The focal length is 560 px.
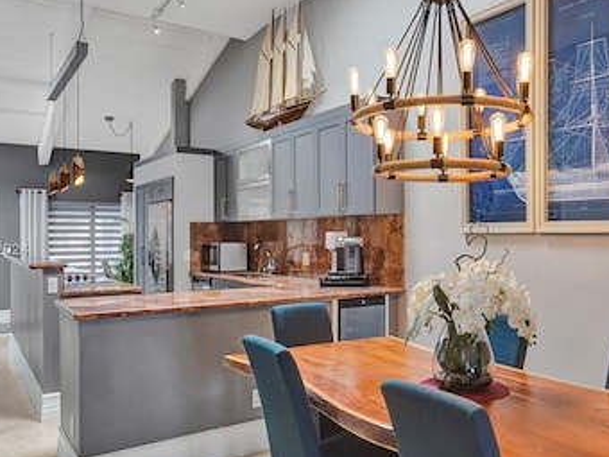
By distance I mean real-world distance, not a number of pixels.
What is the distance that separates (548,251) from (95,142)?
8.35 m

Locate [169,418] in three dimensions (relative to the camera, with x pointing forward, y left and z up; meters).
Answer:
(3.28, 0.75, -1.09)

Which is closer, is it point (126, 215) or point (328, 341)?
point (328, 341)

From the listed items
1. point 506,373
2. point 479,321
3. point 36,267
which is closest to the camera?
point 479,321

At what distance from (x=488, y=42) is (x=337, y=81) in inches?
66.5

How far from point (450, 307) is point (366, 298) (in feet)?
7.50

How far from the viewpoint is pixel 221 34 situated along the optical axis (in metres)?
6.47

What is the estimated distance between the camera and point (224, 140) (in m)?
7.00

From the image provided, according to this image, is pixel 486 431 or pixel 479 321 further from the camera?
pixel 479 321

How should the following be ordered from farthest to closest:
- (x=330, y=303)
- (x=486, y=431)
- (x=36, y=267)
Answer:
(x=36, y=267) → (x=330, y=303) → (x=486, y=431)

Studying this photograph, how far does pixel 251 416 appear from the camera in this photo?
3555mm

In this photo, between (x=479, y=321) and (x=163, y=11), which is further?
(x=163, y=11)

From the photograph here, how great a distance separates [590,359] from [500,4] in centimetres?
215

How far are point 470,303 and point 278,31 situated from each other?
15.2 feet

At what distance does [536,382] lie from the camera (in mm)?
2010

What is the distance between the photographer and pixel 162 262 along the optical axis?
690 cm

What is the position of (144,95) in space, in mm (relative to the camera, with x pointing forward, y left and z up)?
(8339, 2198, 1847)

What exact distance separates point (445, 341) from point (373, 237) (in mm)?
2661

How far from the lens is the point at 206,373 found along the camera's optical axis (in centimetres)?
341

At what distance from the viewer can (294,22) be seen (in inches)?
215

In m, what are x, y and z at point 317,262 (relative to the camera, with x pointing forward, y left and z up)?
(5.47, -0.16, -0.34)

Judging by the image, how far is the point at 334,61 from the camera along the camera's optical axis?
5017 mm

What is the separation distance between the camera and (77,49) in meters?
5.12
